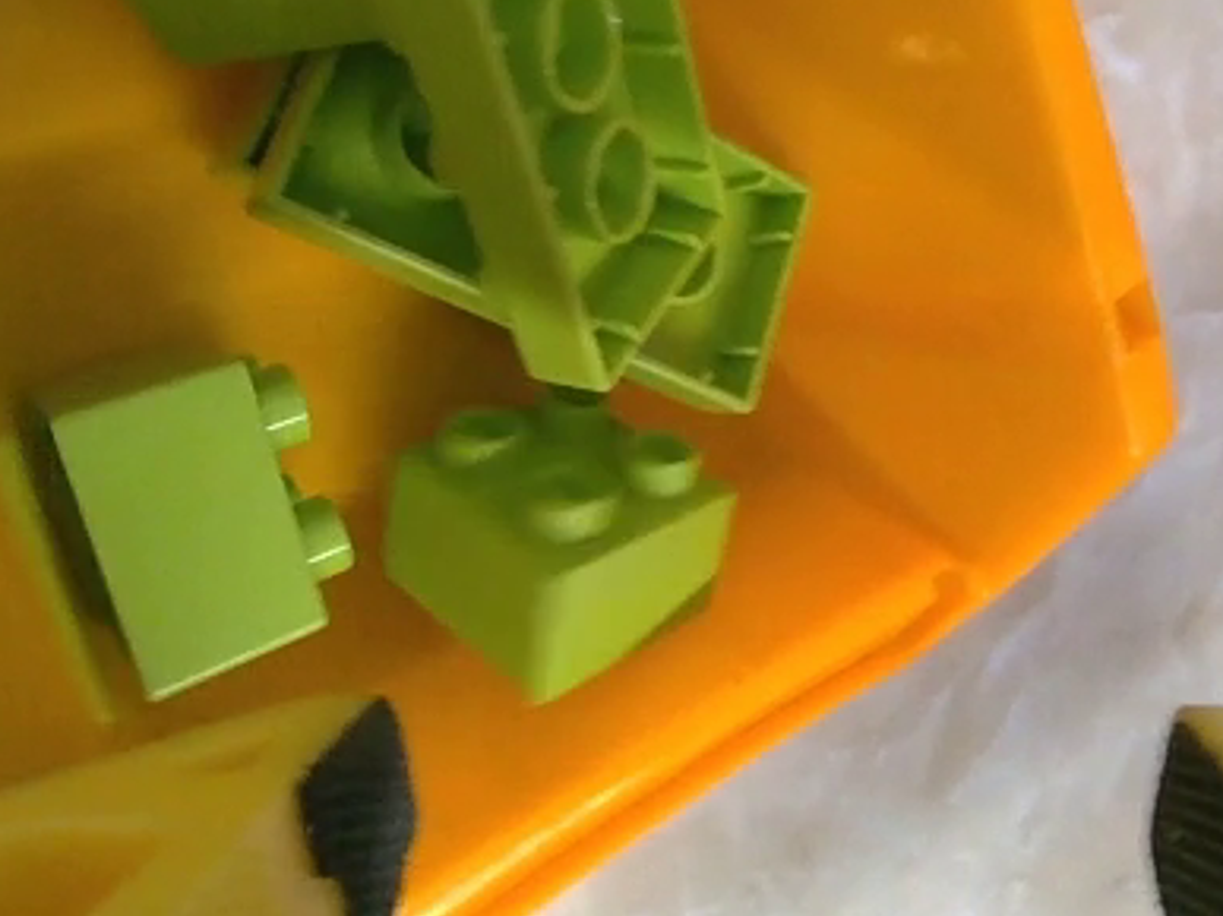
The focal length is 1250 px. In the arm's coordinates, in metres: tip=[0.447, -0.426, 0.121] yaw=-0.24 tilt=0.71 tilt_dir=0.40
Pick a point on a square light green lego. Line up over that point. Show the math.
Square light green lego: at (557, 544)
Spot straight below the gripper: (467, 572)
Offset right in the picture: about 0.008 m
Offset up in the picture: about 0.004 m
Picture right, in the arm's axes = (cos(yaw), sin(yaw)) = (cos(-0.24), sin(-0.24)) = (0.971, -0.238)
Picture up, in the arm's axes = (-sin(yaw), cos(yaw)) = (0.238, 0.971)
Move = offset right * picture right + offset up * picture up = 0.008 * (0.971, -0.238) + 0.004 * (0.238, 0.971) = (0.009, 0.002) m
Target = tip + move = (0.447, -0.426) + (0.009, 0.002) = (0.456, -0.424) m
Distance to move = sqrt(0.009^2 + 0.002^2) = 0.009 m
Already lined up (within 0.02 m)? 0.009 < 0.02, so yes
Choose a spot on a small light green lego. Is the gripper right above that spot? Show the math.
Small light green lego: at (172, 519)
Spot straight below the gripper: (467, 572)
Offset right in the picture: about -0.031 m
Offset up in the picture: about 0.011 m
Picture right, in the arm's axes = (cos(yaw), sin(yaw)) = (cos(-0.24), sin(-0.24)) = (0.971, -0.238)
Picture up, in the arm's axes = (-sin(yaw), cos(yaw)) = (0.238, 0.971)
Move = offset right * picture right + offset up * picture up = -0.031 * (0.971, -0.238) + 0.011 * (0.238, 0.971) = (-0.027, 0.018) m
Target = tip + move = (0.447, -0.426) + (-0.027, 0.018) = (0.420, -0.408) m
Distance to move = sqrt((-0.027)^2 + 0.018^2) = 0.032 m
Lined up (within 0.02 m)? 0.032 >= 0.02, so no
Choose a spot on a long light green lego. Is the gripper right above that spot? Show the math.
Long light green lego: at (519, 14)
Spot straight below the gripper: (467, 572)
Offset right in the picture: about -0.007 m, after correcting for the viewing angle (in raw pixels, the point is right of the landing spot)
Offset up in the picture: about 0.060 m
Picture right, in the arm's axes = (cos(yaw), sin(yaw)) = (cos(-0.24), sin(-0.24)) = (0.971, -0.238)
Picture up, in the arm's axes = (-sin(yaw), cos(yaw)) = (0.238, 0.971)
Move = offset right * picture right + offset up * picture up = -0.007 * (0.971, -0.238) + 0.060 * (0.238, 0.971) = (0.007, 0.060) m
Target = tip + move = (0.447, -0.426) + (0.007, 0.060) = (0.454, -0.366) m
Distance to move = sqrt(0.007^2 + 0.060^2) = 0.060 m
Lined up (within 0.02 m)? 0.060 >= 0.02, so no
